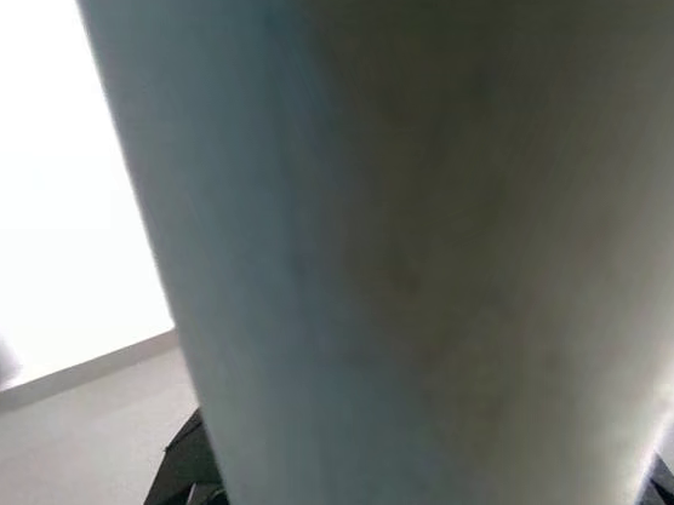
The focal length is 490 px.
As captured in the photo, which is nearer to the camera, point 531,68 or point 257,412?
point 531,68

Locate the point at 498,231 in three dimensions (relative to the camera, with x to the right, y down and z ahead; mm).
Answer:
(25, -3, 75)

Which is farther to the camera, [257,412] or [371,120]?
[257,412]

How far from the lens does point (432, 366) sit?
8.3cm

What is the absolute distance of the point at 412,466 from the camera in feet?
0.314

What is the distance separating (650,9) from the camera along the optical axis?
0.246 feet

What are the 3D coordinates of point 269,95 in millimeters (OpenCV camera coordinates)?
(-10, -24, 73)

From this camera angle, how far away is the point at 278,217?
0.264 feet

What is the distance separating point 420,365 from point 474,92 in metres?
0.045

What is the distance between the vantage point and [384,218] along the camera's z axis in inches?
2.97

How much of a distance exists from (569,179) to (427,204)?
0.022 meters

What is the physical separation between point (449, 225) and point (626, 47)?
0.039m

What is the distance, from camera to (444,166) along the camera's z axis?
0.237 feet

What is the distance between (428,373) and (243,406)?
4.0 centimetres

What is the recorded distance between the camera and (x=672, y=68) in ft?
0.251

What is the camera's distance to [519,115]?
0.231 feet

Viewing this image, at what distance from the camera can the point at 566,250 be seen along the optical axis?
7.9 cm

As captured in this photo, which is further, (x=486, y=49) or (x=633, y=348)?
(x=633, y=348)

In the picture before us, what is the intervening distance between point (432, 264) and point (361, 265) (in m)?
0.011

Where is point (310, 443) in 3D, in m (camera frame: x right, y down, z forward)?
(-0.005, 0.037, 0.096)

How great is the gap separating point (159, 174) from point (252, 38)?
0.094ft
